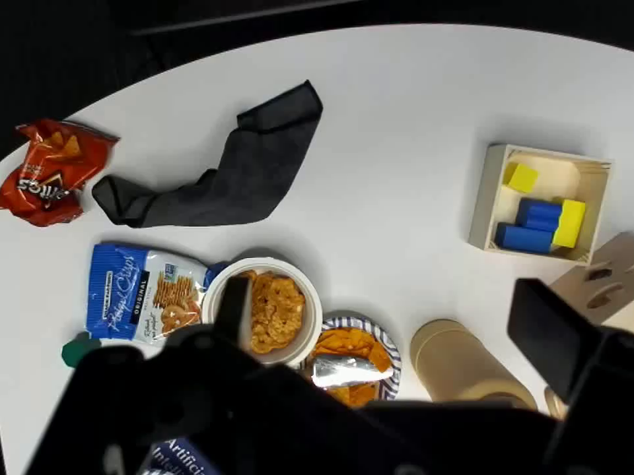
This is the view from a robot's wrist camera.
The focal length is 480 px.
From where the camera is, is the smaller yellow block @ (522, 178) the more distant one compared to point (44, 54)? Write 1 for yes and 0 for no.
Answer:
0
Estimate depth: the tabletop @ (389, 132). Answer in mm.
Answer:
The depth is 654 mm.
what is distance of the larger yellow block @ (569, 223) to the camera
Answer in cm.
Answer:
The larger yellow block @ (569, 223) sits about 64.2 cm away.
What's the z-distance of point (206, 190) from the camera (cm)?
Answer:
Approximately 59.8 cm.
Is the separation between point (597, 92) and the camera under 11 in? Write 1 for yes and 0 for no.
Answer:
0
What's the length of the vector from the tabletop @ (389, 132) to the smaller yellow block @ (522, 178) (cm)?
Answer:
I get 17.7 cm.
